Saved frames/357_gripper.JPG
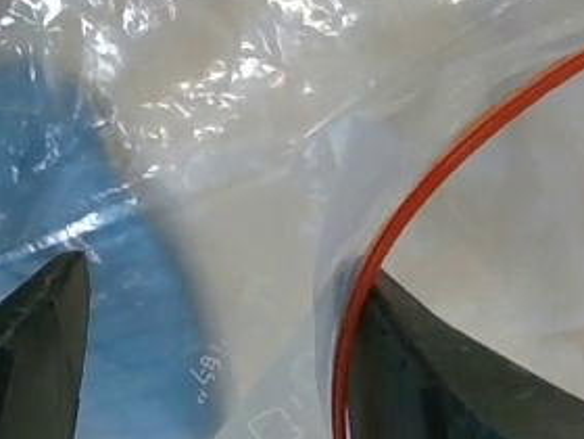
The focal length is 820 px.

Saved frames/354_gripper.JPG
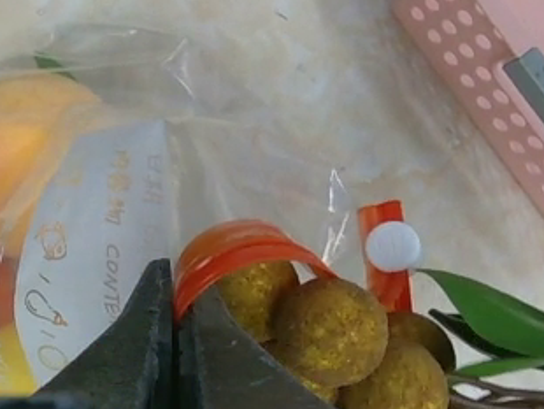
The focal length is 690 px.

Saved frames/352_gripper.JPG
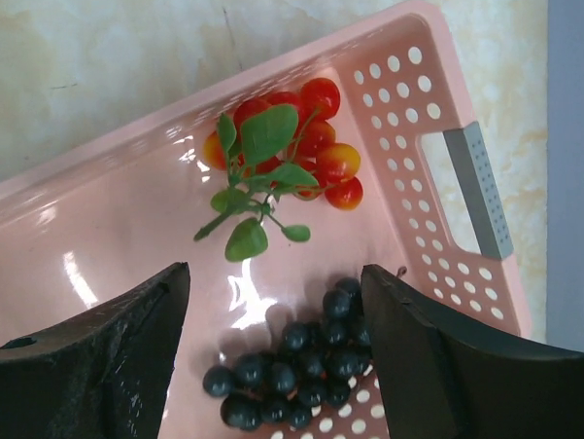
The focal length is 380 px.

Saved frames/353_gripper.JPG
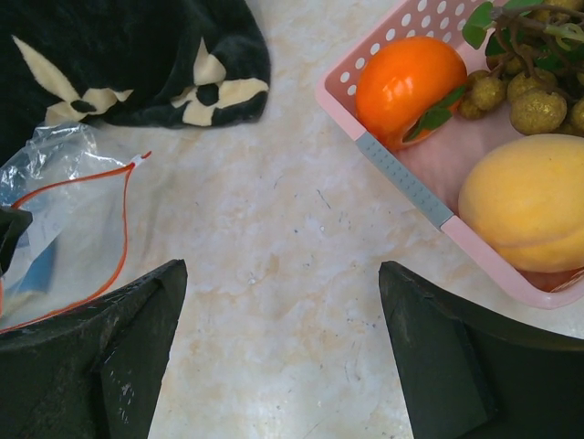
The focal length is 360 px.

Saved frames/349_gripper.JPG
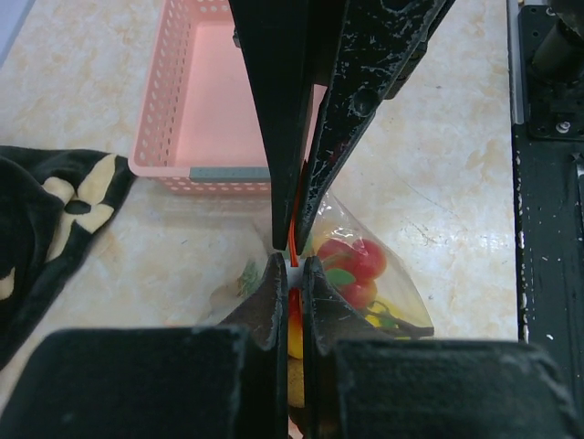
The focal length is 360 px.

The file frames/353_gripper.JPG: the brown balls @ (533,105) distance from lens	7.9 inches.
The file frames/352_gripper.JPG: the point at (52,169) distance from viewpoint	5.0 inches.
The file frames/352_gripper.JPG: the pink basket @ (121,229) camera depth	8.2 inches.
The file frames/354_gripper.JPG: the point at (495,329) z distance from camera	7.1 inches.
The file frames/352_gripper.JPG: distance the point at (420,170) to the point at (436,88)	2.1 inches.
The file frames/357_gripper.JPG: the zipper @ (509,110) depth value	9.3 inches.
